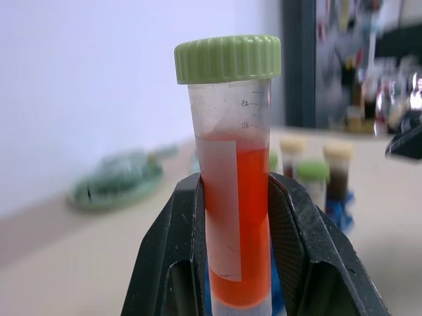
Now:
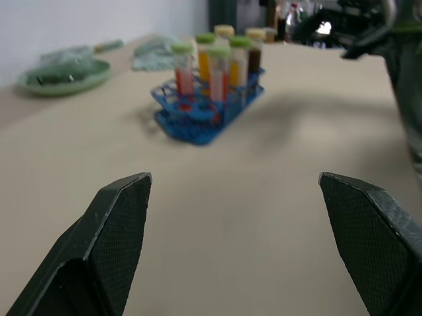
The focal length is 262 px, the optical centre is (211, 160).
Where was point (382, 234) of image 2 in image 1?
on the gripper
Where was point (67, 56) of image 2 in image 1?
[120, 164]
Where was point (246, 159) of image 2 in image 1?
out of view
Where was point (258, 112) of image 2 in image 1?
hidden
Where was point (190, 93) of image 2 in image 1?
hidden
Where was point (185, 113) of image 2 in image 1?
hidden
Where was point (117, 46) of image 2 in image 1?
[171, 153]
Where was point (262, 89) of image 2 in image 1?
[351, 220]
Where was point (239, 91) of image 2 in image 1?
hidden
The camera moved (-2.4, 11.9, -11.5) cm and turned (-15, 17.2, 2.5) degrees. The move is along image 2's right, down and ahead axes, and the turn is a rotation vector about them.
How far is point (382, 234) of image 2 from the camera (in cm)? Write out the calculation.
Match in image 1: it moves with the camera, so can't triangulate
Depth by eye ≈ 6.5 cm
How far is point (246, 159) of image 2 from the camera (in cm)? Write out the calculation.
Match in image 1: out of view, so can't triangulate
Depth by eye ≈ 34.2 cm
